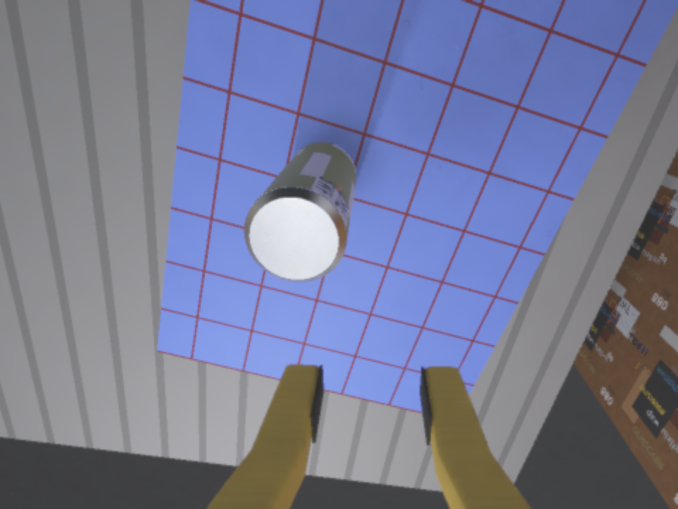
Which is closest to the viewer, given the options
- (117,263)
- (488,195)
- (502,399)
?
(488,195)

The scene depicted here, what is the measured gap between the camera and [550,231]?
33.2 cm

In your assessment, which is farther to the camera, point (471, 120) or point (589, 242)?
point (589, 242)

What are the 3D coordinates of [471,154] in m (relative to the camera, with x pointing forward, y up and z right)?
(0.311, 0.078, 0.104)

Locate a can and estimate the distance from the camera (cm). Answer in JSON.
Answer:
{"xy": [304, 215], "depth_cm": 20.1}

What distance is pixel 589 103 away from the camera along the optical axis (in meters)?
0.288

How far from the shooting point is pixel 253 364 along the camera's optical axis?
1.372 ft

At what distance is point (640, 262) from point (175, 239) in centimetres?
69.1

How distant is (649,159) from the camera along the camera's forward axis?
0.303m

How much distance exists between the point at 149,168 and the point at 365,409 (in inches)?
12.33

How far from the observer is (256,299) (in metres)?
0.384

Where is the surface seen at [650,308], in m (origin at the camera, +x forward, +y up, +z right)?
(0.595, -0.085, 0.485)

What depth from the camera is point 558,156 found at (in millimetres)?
306

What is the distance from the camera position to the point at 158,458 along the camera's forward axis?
1.732 meters

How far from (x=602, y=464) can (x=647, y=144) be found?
1797mm

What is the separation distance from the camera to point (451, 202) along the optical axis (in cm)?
32.9

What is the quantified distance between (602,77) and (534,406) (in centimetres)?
32.3
